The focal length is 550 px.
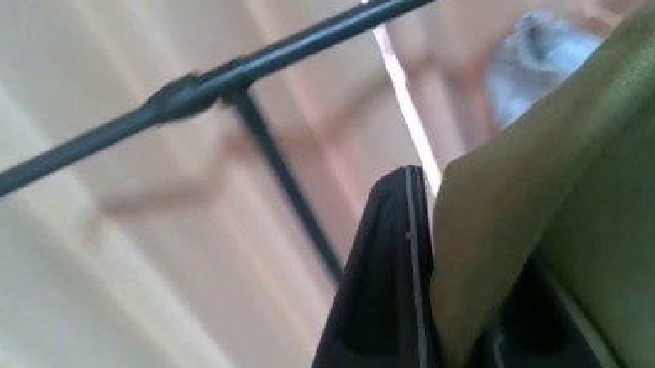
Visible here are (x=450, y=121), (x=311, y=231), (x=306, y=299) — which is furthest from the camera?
(x=306, y=299)

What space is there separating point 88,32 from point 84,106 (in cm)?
8.1

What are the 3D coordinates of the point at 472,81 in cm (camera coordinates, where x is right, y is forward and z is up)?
(19.3, 71.9, 13.6)

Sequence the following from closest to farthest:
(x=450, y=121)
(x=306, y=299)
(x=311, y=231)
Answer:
(x=311, y=231), (x=450, y=121), (x=306, y=299)

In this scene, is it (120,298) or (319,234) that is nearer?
(319,234)

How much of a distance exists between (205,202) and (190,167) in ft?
0.183

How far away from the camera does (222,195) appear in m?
0.757

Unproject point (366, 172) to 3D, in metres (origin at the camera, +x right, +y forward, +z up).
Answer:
(0.056, 0.772, 0.017)

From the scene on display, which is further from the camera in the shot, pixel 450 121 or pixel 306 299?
pixel 306 299

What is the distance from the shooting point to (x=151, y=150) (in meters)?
0.701

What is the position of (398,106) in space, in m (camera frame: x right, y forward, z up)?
(0.090, 0.690, 0.097)

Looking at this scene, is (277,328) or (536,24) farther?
(277,328)

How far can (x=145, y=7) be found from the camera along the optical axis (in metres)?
0.585

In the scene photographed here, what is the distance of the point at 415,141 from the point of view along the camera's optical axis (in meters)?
0.717

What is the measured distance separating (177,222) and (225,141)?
0.427 ft

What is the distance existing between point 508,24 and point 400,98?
0.168 m

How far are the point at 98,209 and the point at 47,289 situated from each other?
173 millimetres

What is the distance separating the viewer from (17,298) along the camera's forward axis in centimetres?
76.9

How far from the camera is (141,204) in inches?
27.99

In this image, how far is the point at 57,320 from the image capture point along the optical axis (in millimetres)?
797

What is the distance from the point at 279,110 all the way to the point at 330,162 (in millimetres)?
109

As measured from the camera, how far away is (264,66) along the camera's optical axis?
46.5 centimetres

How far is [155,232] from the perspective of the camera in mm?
730
